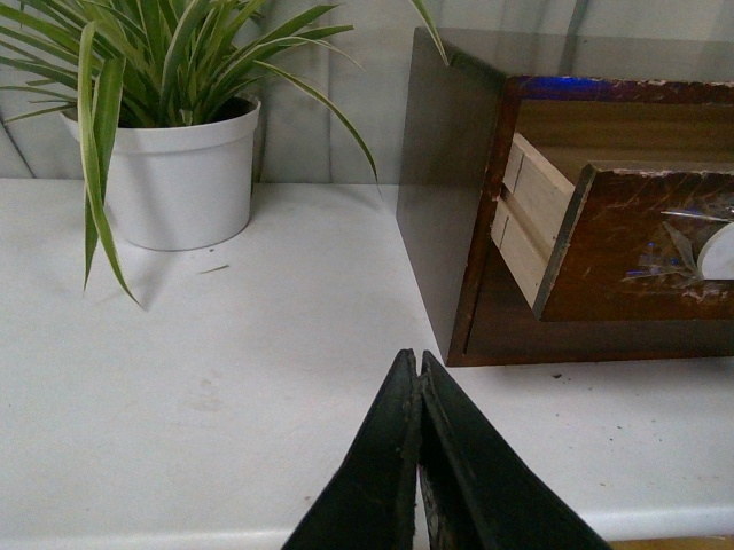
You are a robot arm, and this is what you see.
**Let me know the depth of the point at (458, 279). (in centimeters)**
30.8 cm.

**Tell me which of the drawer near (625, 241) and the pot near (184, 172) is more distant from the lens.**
The pot.

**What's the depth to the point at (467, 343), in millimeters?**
327 mm.

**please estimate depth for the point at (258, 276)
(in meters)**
0.436 m.

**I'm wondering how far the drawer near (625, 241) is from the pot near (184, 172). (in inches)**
14.1 in.

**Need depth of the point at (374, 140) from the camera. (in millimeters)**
581 mm.

